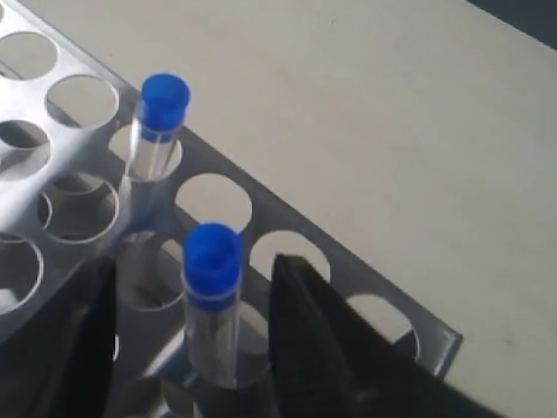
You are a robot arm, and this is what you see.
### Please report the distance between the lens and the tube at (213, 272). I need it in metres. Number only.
0.116

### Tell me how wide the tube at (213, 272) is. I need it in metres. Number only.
0.011

